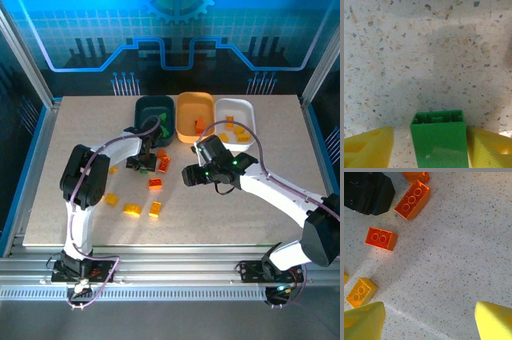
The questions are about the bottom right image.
At what distance from the camera does the loose red brick at <380, 237> appear (centimetres)? -> Approx. 23.6 cm.
Do we move right or left to line up with the loose red brick at <380, 237>? -> Left.
